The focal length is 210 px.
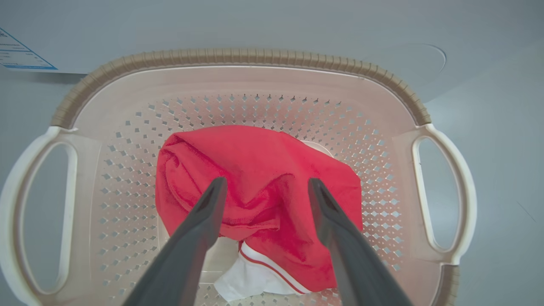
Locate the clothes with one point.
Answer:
(255,161)

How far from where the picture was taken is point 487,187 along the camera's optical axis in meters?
0.330

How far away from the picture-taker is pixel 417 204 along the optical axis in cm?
14.7

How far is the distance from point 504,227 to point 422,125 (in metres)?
0.355

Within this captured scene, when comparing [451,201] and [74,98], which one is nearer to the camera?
[74,98]

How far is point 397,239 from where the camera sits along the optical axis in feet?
0.522

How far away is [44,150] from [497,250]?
564mm

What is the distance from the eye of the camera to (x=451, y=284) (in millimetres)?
119

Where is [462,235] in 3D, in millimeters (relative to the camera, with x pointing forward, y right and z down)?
(120, 113, 42)

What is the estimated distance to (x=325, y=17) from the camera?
197 mm

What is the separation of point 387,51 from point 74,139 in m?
0.329

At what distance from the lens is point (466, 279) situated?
293 mm

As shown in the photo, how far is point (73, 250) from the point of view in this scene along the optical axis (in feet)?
0.454

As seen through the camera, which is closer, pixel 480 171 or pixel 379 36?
pixel 379 36

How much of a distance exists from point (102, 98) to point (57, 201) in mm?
166

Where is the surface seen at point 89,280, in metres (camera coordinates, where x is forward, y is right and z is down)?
(0.145, -0.136, 0.085)

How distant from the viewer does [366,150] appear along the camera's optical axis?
0.191 meters

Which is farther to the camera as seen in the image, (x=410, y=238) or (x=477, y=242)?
(x=477, y=242)
